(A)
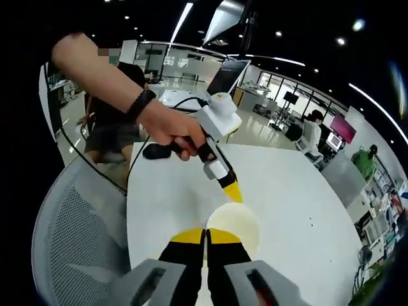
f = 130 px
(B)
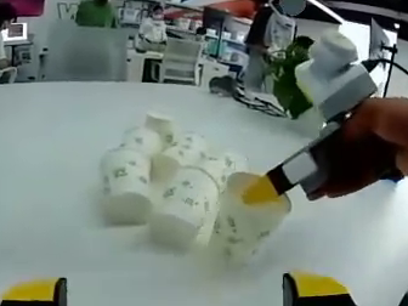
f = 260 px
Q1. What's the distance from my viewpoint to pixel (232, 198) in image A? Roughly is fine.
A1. 24 centimeters

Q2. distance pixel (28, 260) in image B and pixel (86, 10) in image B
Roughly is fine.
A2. 220 centimeters

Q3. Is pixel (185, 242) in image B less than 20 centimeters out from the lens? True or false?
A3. false

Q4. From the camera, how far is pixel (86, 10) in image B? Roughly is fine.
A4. 177 centimeters

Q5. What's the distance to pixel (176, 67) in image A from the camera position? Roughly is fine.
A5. 455 centimeters

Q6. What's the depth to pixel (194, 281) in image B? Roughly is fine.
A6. 24 centimeters

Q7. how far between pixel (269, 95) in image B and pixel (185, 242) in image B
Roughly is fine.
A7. 132 centimeters

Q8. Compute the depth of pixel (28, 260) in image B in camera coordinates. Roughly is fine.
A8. 21 centimeters

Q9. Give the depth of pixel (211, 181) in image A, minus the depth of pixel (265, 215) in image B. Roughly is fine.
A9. 18 centimeters

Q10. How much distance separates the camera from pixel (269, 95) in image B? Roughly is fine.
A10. 145 centimeters

